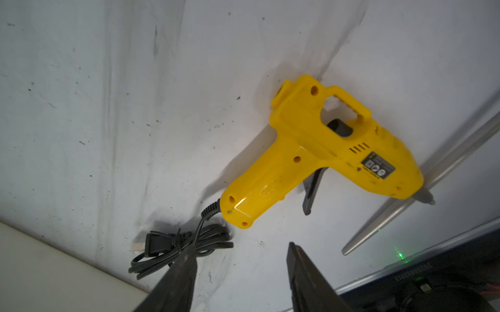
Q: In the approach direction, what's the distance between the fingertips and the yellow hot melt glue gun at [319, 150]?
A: 3.0 cm
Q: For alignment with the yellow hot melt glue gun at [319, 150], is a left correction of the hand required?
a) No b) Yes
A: a
